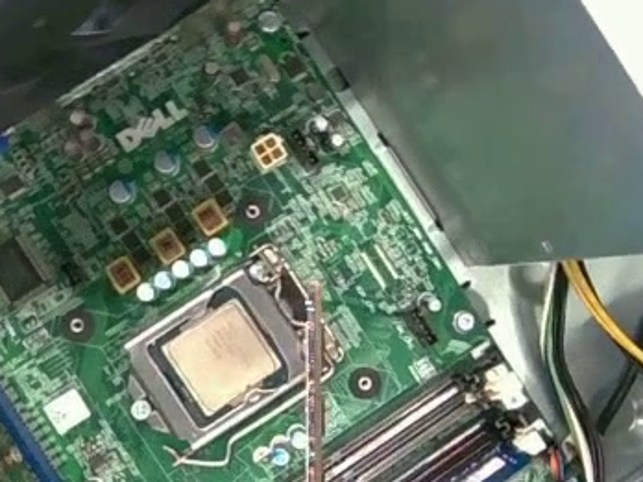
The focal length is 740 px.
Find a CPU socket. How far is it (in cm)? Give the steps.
Position in the image: (218, 362)
Endpoints: (191, 301), (266, 410)
Span in the image = √((266 - 191)² + (410 - 301)²) = 132 px
True span ≈ 4.7 cm
Distance from the camera = focal length × true span / span in the image = 740 × 4.7 / 132 = 26.3 cm
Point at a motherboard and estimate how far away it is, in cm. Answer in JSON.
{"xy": [8, 372], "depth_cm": 26.1}
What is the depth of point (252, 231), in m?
0.27
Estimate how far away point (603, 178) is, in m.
0.16
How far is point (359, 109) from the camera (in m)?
0.28
